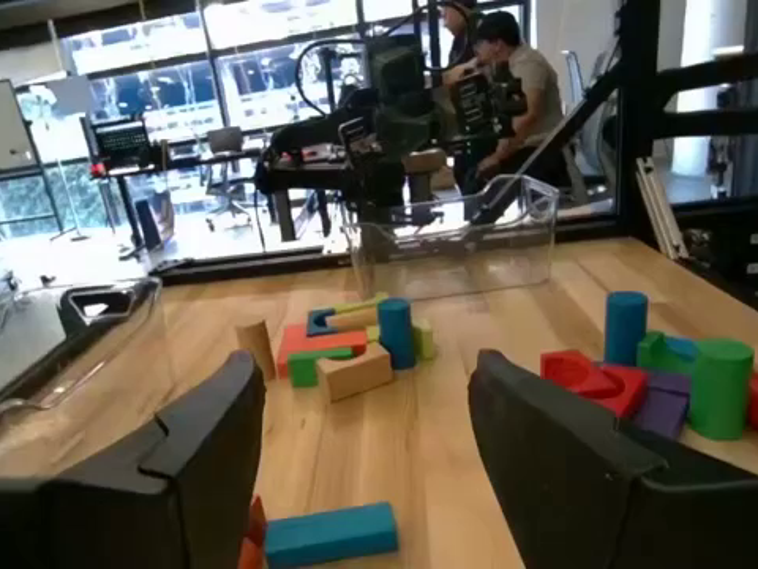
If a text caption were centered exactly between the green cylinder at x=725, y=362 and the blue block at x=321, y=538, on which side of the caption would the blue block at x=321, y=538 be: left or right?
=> left
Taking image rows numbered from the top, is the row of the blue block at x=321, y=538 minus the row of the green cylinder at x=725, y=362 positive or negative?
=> positive
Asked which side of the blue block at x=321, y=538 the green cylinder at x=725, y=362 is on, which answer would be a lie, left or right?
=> left
